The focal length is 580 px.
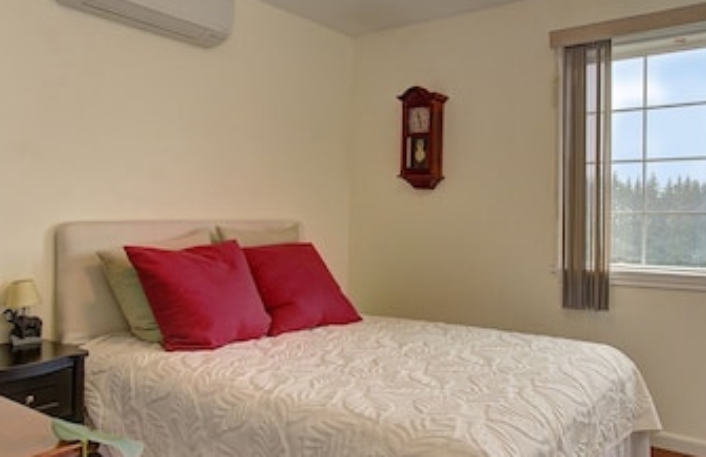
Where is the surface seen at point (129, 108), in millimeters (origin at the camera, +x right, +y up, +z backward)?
(-1073, 584, -2832)

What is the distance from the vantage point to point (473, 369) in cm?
204

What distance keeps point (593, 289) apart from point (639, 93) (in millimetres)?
1098

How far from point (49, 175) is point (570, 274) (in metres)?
2.59

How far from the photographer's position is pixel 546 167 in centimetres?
319

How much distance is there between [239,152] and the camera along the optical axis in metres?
3.37

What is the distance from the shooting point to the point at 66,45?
258cm

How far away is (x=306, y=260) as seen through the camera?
2.98 m

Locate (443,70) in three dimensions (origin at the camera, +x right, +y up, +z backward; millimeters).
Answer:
(586, 1009, -3625)

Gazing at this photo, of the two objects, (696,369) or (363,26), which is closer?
(696,369)

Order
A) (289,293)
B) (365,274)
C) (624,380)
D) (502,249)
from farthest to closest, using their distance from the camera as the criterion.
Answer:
(365,274), (502,249), (289,293), (624,380)

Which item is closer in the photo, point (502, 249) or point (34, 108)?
point (34, 108)

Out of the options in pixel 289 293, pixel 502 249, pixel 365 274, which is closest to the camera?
pixel 289 293

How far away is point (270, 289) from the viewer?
9.08 ft

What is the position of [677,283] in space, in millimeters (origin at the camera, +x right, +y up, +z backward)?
(1640, -275, -2825)

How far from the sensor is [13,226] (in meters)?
2.44

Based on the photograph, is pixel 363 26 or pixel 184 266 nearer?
pixel 184 266

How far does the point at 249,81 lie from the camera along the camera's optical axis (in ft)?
11.2

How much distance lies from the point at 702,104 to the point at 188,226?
271cm

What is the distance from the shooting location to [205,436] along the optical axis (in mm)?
1831

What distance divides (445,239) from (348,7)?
156 cm

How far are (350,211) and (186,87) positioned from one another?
1502 millimetres

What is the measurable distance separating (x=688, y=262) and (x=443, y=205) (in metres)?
1.41
